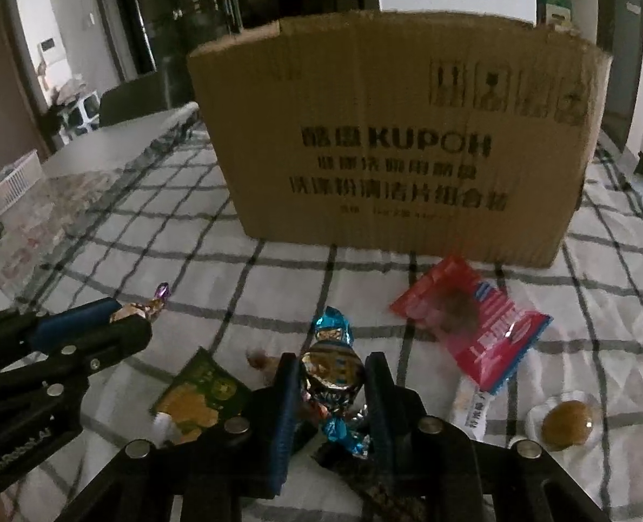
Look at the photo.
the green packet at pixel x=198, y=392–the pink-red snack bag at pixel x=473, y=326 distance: 14.8 centimeters.
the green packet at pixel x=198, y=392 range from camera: 16.0 centimeters.
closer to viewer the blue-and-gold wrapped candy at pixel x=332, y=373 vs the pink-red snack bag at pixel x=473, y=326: The blue-and-gold wrapped candy.
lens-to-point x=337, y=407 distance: 10.4 centimeters.
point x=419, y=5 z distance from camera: 92.4 centimeters.
